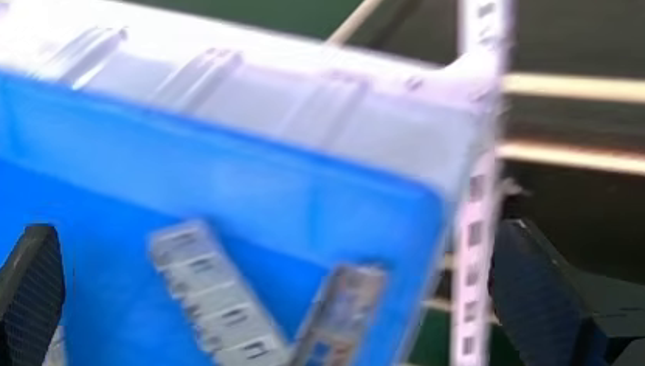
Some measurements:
- Estimate how far from the lens the stepped plate at (216, 301) is.
- 35.7 centimeters
- What's the distance from my viewpoint to the surface at (267, 163)?
- 37.9 centimeters
- Is the surface at (558, 362) nearer to the point the photo was taken from than the surface at (326, 276)?
- Yes
- How far back is the surface at (400, 20) relative to the surface at (68, 124), as seen by the camera?
- 100.7 centimeters
- Looking at this photo, what's the depth of the surface at (158, 203)?
- 42.8 centimeters
- Quick one: depth of the surface at (434, 124)?
- 52.5 centimeters
